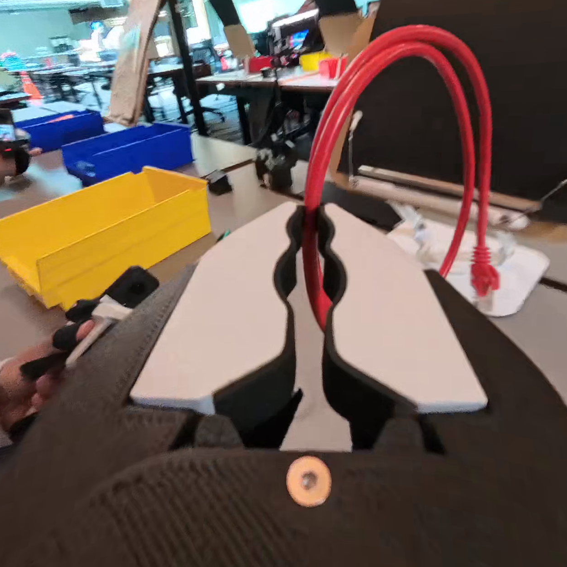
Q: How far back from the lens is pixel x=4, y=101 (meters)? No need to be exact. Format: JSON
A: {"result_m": 3.32}
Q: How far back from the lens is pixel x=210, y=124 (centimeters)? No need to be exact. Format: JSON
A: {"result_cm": 468}
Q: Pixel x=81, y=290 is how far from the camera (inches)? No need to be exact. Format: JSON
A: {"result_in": 22}
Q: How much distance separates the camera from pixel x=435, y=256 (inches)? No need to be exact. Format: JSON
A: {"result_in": 21}
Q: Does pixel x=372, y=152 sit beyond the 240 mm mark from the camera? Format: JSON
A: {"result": true}
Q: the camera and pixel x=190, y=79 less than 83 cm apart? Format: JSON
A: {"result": false}
